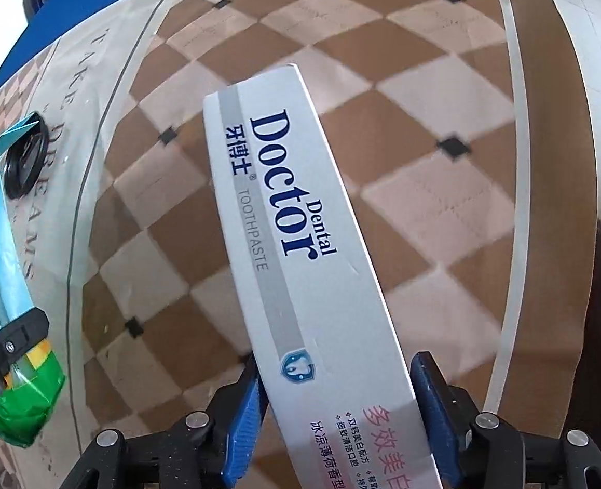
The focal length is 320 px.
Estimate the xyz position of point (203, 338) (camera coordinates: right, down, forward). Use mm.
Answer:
(-50, 46, 151)

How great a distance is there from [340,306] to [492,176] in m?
0.103

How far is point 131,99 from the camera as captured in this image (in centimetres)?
19.5

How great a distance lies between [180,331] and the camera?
0.154 m

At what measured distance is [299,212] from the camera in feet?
0.336

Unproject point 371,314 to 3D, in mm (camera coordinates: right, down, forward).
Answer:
(21, 21, 93)

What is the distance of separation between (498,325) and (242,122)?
0.140 metres

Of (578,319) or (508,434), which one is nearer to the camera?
(508,434)

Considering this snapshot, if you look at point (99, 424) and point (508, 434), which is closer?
point (508, 434)

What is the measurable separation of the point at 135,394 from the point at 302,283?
0.141m

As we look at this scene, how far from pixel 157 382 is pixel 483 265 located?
180 millimetres

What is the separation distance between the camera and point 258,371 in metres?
0.095

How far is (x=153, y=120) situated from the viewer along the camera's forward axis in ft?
0.602

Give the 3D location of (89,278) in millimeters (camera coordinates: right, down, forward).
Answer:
(-142, 18, 178)

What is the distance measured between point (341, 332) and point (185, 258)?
0.101 m

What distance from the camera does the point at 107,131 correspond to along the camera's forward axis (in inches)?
7.74

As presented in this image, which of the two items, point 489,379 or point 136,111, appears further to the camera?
point 136,111

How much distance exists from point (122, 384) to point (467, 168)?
0.746ft

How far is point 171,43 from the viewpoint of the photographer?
0.642 feet

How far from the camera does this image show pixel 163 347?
15.6 centimetres

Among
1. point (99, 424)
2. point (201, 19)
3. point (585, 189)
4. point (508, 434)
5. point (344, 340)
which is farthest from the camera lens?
point (201, 19)

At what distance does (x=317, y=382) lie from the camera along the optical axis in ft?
0.291

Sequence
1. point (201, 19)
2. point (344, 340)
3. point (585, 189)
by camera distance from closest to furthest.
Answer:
point (344, 340)
point (585, 189)
point (201, 19)
